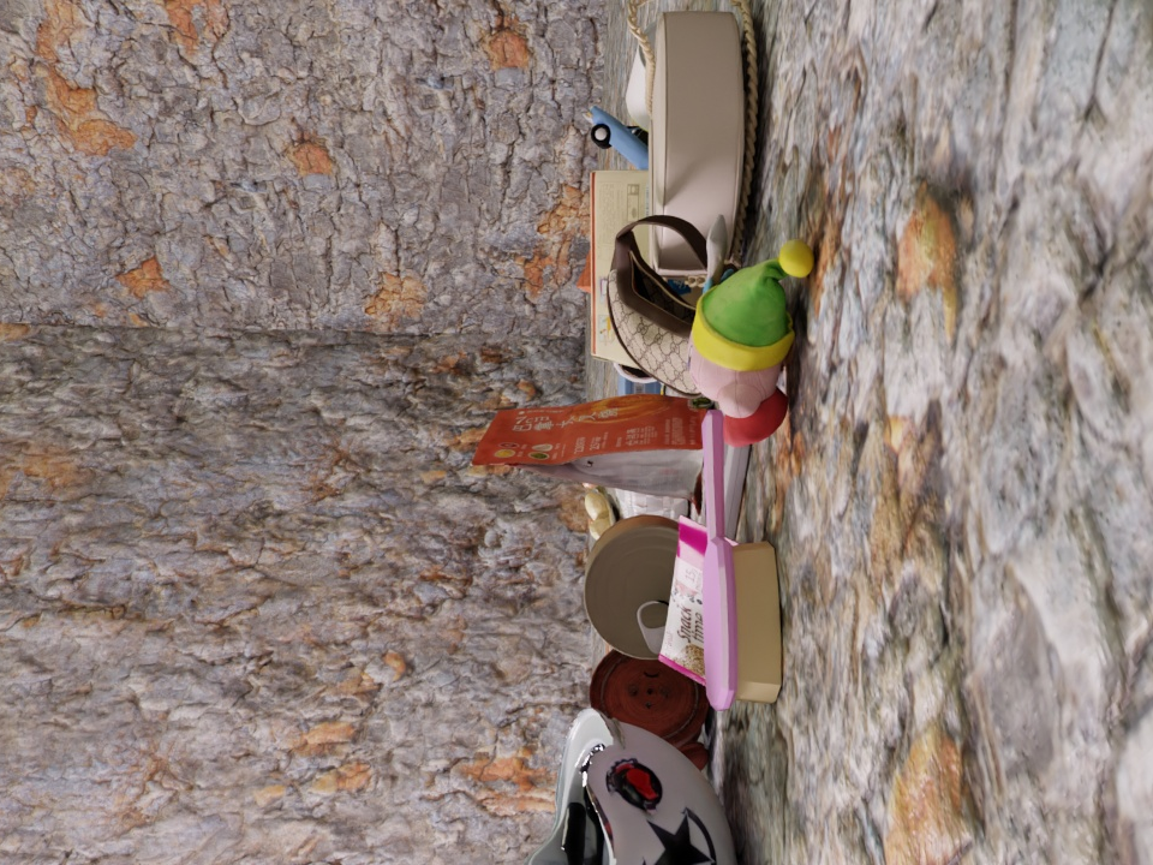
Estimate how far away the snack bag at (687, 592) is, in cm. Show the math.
Endpoints: (686, 518), (684, 674)
True size ≈ 13.5 cm
Size in the image = sqrt((686 - 684)^2 + (674 - 518)^2) = 156 px
Focal length ≈ 1100 px
Depth = focal length * true size / size in the image = 1100 * 13.5 / 156 = 95.2 cm
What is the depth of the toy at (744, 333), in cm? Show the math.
Endpoints: (785, 244), (747, 446)
True size ≈ 14.1 cm
Size in the image = sqrt((785 - 747)^2 + (446 - 244)^2) = 206 px
Depth = focal length * true size / size in the image = 1100 * 14.1 / 206 = 75.3 cm
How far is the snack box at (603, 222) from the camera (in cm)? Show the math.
Endpoints: (625, 169), (614, 363)
True size ≈ 20.7 cm
Size in the image = sqrt((625 - 614)^2 + (363 - 169)^2) = 194 px
Depth = focal length * true size / size in the image = 1100 * 20.7 / 194 = 117.4 cm
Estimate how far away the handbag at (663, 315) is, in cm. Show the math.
Endpoints: (673, 215), (663, 384)
True size ≈ 13.6 cm
Size in the image = sqrt((673 - 663)^2 + (384 - 215)^2) = 169 px
Depth = focal length * true size / size in the image = 1100 * 13.6 / 169 = 88.5 cm
